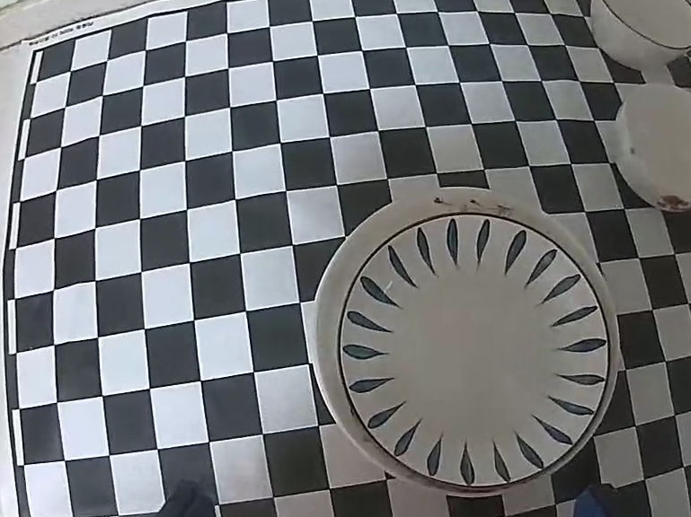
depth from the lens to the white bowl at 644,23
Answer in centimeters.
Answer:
About 39.5 centimeters.
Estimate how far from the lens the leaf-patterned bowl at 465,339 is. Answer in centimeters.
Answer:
About 35.5 centimeters.
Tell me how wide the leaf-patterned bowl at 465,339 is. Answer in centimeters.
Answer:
About 20.0 centimeters.
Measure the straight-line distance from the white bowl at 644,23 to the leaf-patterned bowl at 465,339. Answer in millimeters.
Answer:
About 344 millimeters.
